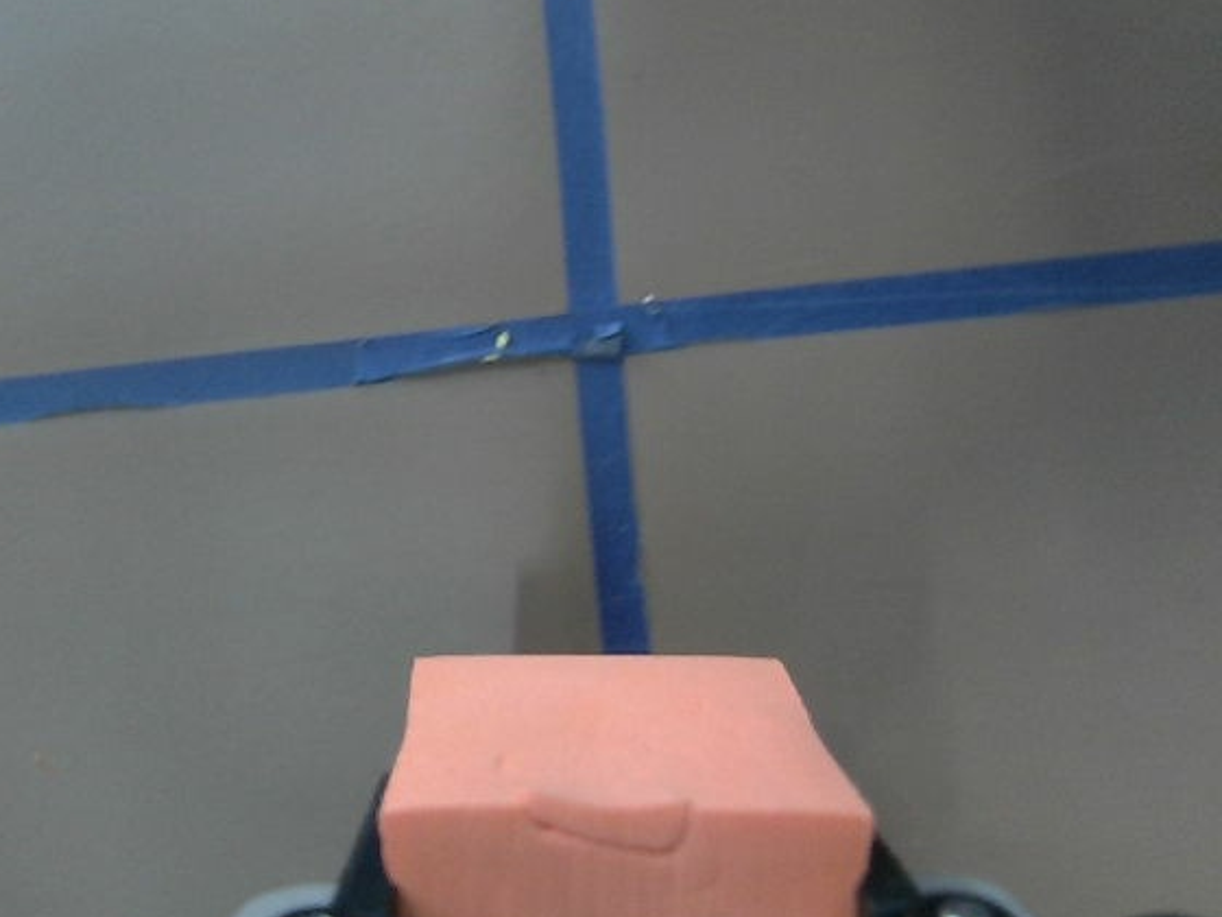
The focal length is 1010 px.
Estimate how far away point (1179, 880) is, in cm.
19.6
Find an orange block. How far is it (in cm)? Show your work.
Pixel: (594, 815)
Endpoints: (380, 816), (871, 816)
Apparent size = 871 - 380 = 491 px
Real size ~ 5.6 cm
Distance = focal length * real size / apparent size = 1010 * 5.6 / 491 = 11.5 cm
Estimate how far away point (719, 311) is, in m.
0.20
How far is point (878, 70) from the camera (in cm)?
19.6
